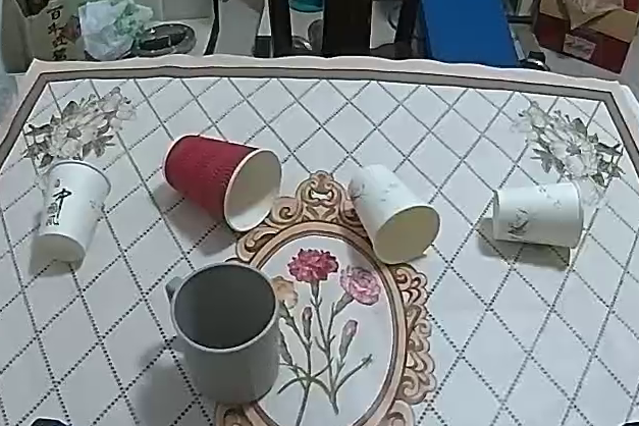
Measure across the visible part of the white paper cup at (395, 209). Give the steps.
Physical size ≈ 10.4 cm
Edges: (376, 165), (416, 256)
Size in pixels = √((416 − 376)² + (256 − 165)²) = 99 px
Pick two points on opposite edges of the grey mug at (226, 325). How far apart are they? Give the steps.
Physical size ≈ 12.2 cm
Edges: (216, 264), (239, 403)
Size in pixels = √((239 − 216)² + (403 − 264)²) = 141 px
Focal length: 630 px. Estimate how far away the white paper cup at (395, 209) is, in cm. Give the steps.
Depth = focal length × physical size ÷ size in pixels = 630 × 10.4 ÷ 99 = 66.2 cm
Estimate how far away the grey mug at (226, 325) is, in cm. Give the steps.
Depth = focal length × physical size ÷ size in pixels = 630 × 12.2 ÷ 141 = 54.5 cm
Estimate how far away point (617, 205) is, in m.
0.73
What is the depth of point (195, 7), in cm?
152.9
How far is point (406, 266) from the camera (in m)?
0.65
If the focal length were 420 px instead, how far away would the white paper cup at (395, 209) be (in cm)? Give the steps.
Depth = focal length × physical size ÷ size in pixels = 420 × 10.4 ÷ 99 = 44.1 cm
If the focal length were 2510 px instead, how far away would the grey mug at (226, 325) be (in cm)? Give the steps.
Depth = focal length × physical size ÷ size in pixels = 2510 × 12.2 ÷ 141 = 217.2 cm
